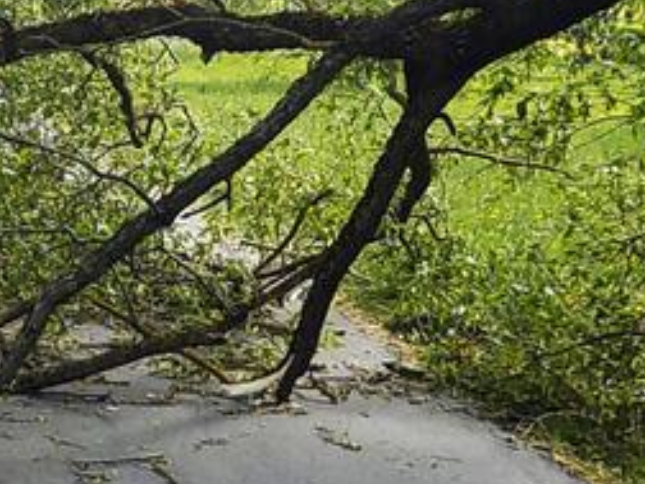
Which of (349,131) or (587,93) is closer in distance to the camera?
(587,93)

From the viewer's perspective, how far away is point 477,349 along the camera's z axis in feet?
26.6

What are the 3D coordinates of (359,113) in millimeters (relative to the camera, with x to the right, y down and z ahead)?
(216, -745, 8838)

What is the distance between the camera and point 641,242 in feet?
23.9

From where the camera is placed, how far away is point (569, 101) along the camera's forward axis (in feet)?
23.1

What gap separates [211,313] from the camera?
713 cm

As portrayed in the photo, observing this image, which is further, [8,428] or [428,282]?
[428,282]

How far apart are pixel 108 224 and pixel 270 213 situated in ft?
7.50

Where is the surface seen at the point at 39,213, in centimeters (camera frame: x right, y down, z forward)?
(-118, -12, 637)

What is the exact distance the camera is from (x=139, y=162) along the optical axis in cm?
722

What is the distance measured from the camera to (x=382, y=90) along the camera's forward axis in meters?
8.16

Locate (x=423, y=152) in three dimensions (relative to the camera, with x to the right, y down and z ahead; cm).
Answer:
(48, -43, 730)

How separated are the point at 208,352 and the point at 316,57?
171cm

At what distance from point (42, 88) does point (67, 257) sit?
1.38 m

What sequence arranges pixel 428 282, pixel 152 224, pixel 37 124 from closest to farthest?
pixel 152 224 < pixel 37 124 < pixel 428 282

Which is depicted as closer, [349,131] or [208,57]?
[208,57]

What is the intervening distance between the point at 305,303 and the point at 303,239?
5.22ft

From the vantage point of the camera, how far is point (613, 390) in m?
7.22

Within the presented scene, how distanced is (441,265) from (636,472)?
219 cm

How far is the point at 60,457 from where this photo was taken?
6340 mm

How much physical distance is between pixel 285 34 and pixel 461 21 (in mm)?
876

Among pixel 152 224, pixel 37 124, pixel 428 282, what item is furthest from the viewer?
pixel 428 282

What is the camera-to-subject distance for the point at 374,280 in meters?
10.3
